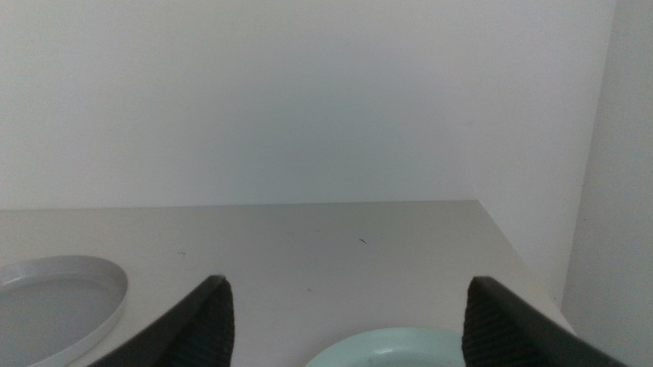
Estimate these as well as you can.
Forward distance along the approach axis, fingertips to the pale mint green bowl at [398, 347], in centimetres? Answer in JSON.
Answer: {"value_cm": 19.8}
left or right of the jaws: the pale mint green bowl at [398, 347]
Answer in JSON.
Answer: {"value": "right"}
